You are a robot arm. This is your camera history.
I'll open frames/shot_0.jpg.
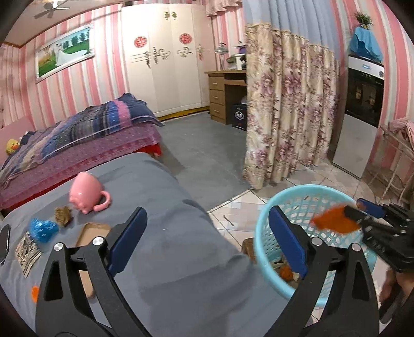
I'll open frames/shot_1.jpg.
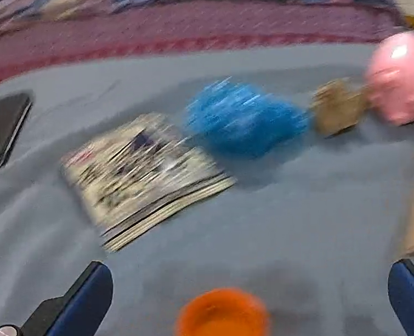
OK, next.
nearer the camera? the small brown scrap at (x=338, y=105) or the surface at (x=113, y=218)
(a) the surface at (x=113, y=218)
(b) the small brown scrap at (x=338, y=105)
(a)

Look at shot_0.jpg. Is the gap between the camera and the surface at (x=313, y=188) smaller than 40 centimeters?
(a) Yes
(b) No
(a)

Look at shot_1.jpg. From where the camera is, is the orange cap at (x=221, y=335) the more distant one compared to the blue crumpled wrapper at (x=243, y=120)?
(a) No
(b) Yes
(a)

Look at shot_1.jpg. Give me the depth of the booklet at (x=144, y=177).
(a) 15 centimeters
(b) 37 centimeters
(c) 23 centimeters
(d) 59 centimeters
(c)

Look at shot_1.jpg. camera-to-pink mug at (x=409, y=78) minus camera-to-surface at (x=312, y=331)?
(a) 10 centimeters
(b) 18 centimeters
(a)

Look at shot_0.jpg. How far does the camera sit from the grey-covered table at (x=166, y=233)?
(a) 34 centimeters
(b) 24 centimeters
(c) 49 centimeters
(b)

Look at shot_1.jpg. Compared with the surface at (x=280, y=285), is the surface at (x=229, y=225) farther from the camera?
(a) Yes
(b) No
(a)

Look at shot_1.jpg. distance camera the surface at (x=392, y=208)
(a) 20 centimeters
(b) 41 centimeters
(a)

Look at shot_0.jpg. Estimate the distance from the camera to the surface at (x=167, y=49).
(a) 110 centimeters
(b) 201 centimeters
(b)

